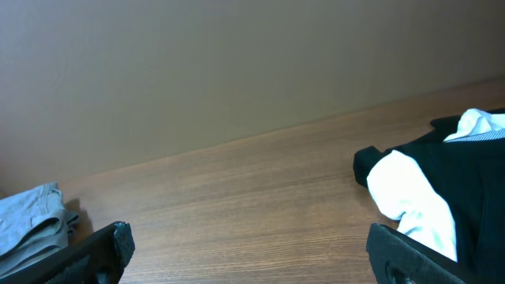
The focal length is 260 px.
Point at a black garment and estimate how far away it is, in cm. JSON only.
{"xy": [461, 166], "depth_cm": 32.0}
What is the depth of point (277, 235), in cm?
33.8
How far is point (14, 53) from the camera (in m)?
0.602
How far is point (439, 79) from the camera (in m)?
0.531
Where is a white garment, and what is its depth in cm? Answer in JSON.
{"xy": [409, 202], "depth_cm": 28.3}
